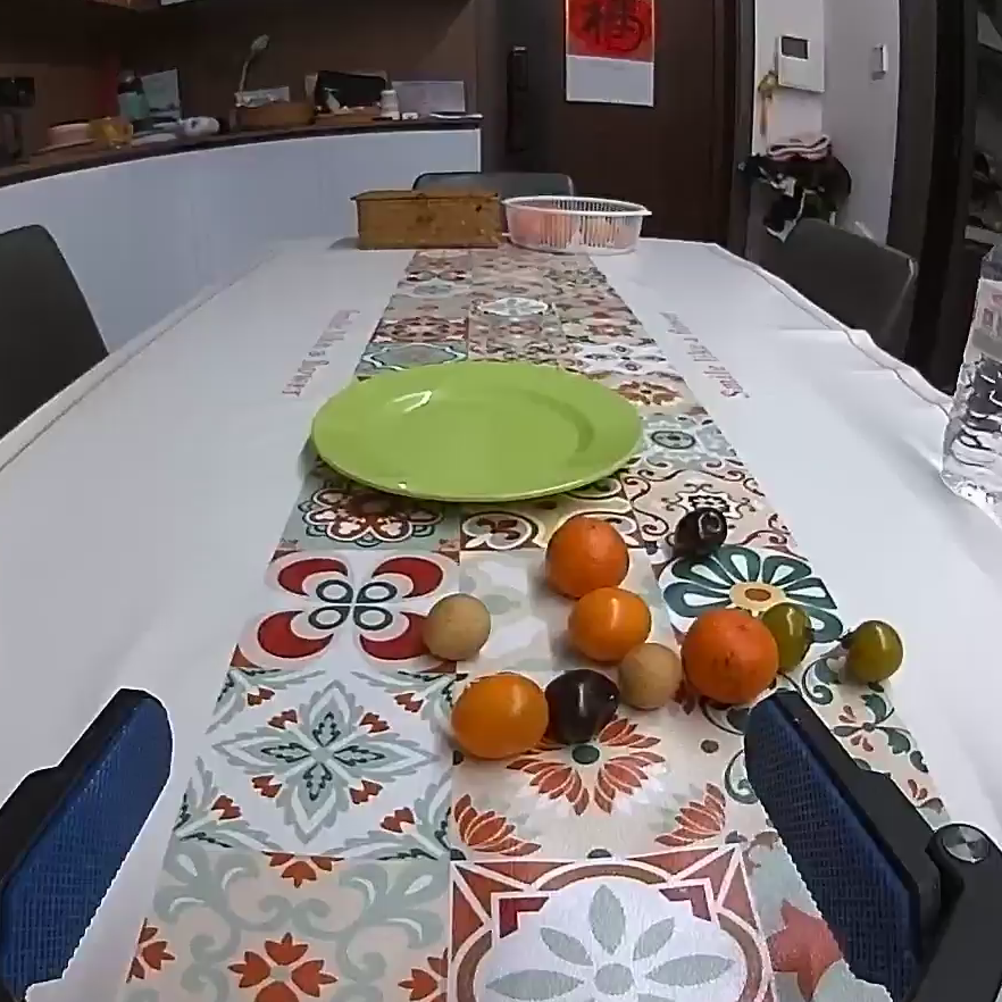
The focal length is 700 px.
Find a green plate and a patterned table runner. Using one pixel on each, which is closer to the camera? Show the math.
Green plate: at (462, 429), depth ≈ 48.6 cm
Patterned table runner: at (564, 974), depth ≈ 17.0 cm
Comparison: 17.0 < 48.6
Closer to the camera: patterned table runner
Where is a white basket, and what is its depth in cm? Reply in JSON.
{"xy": [557, 225], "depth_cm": 112.5}
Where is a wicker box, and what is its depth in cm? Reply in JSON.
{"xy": [393, 219], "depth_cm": 115.7}
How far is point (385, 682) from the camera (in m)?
0.284
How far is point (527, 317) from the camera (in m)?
0.756
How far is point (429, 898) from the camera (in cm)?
19.6
